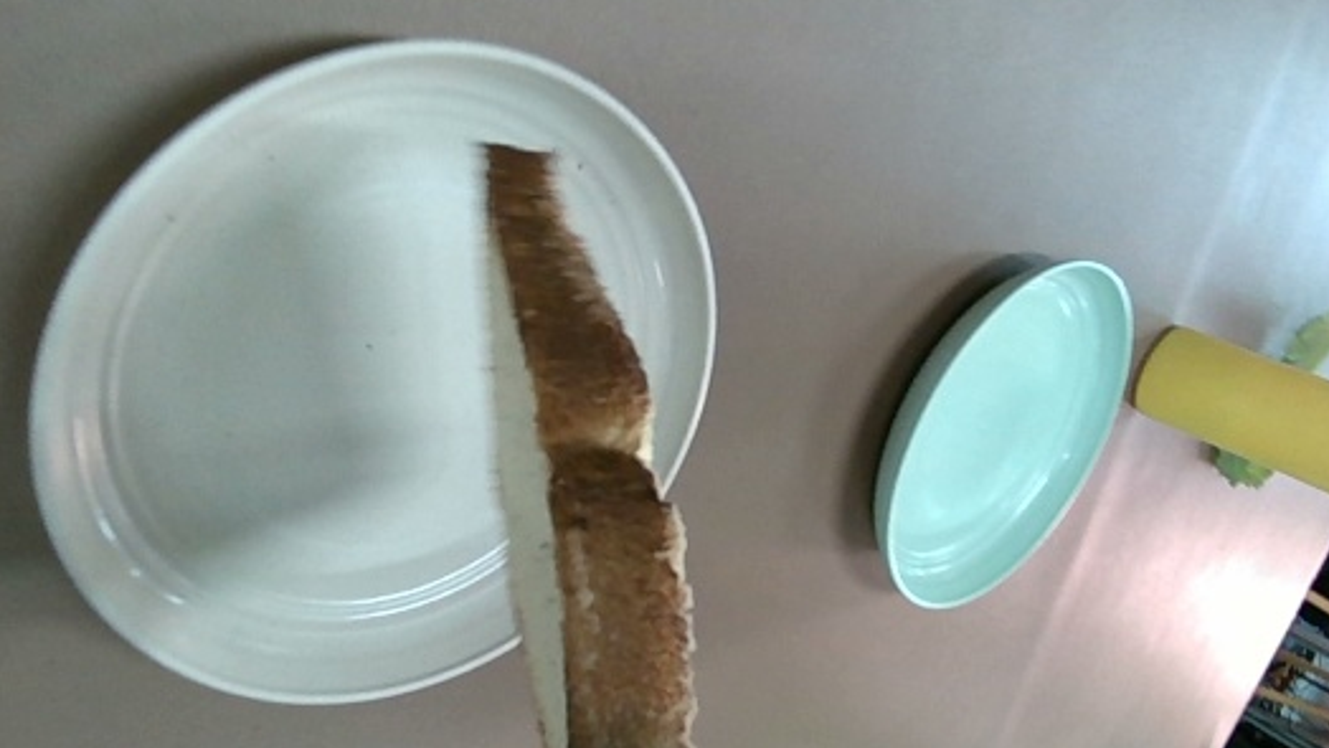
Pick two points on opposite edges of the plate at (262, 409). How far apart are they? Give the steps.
True span ≈ 19.7 cm
Edges: (115, 628), (618, 101)
Span in the image = √((618 − 115)² + (628 − 101)²) = 729 px
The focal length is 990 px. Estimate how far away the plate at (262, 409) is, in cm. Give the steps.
Distance = focal length × true span ÷ span in the image = 990 × 19.7 ÷ 729 = 26.8 cm
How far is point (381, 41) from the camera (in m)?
0.252
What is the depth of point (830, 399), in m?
0.436
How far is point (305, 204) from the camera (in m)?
0.248
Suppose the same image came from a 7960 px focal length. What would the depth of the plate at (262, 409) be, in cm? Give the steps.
Distance = focal length × true span ÷ span in the image = 7960 × 19.7 ÷ 729 = 215.1 cm
